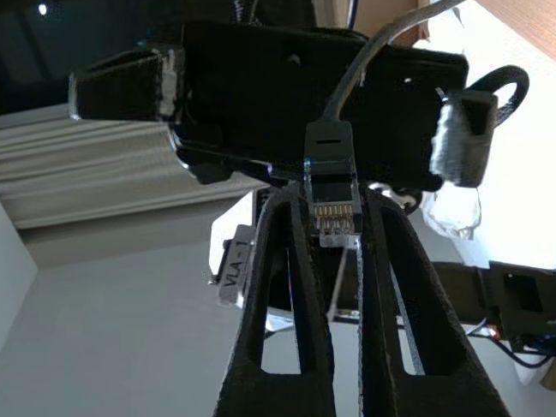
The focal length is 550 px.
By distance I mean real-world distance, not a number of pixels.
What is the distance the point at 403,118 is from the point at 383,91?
13 mm

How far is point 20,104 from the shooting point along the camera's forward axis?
3.007 m

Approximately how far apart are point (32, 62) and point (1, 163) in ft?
1.886

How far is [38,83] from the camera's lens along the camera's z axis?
2948mm

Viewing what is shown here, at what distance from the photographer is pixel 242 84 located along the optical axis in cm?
22.6

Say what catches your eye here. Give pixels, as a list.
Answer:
- ethernet cable [329,163]

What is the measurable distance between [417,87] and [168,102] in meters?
0.099

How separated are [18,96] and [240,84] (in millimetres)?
3126

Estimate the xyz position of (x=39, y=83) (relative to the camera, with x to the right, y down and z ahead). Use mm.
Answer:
(-1257, -660, 2948)

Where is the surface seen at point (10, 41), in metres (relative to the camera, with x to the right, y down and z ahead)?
(-1.343, -0.839, 2.808)

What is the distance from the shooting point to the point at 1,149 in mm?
2987

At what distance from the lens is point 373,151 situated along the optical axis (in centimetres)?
22.2

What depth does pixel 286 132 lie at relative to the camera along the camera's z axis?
0.227m

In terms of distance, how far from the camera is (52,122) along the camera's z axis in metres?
2.990

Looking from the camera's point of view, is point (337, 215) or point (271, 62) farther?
point (271, 62)

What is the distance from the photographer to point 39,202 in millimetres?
3152
